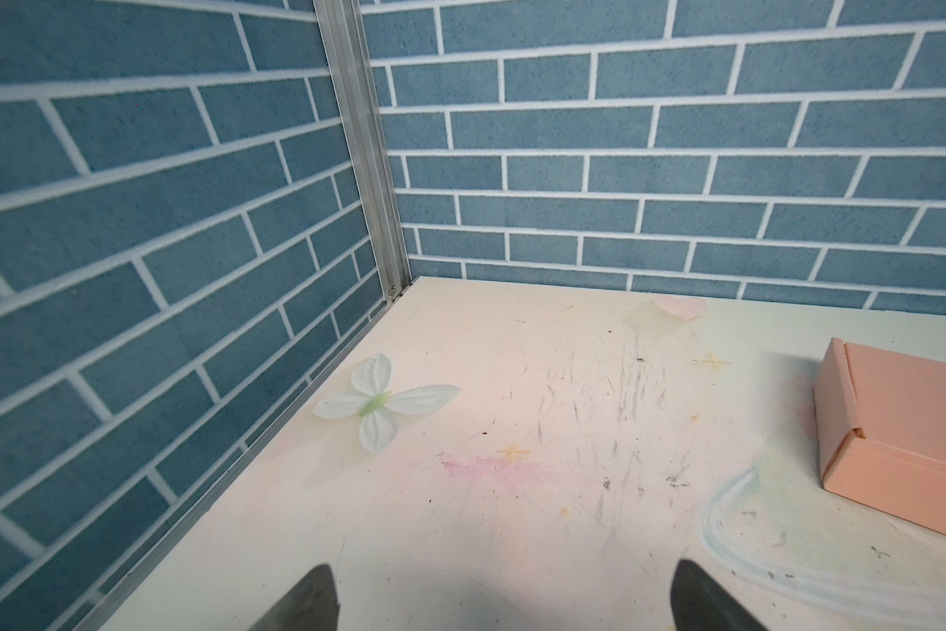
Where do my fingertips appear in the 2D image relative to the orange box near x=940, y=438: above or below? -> In the 2D image, the fingertips are below the orange box near x=940, y=438.
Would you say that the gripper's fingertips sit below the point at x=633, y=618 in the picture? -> No.
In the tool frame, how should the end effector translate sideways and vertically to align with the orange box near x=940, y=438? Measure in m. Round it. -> Go 0.24 m right and 0.04 m down.
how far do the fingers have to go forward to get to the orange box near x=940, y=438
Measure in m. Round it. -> 0.11 m more.
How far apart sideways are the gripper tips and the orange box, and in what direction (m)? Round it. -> I'd say 0.24 m right.
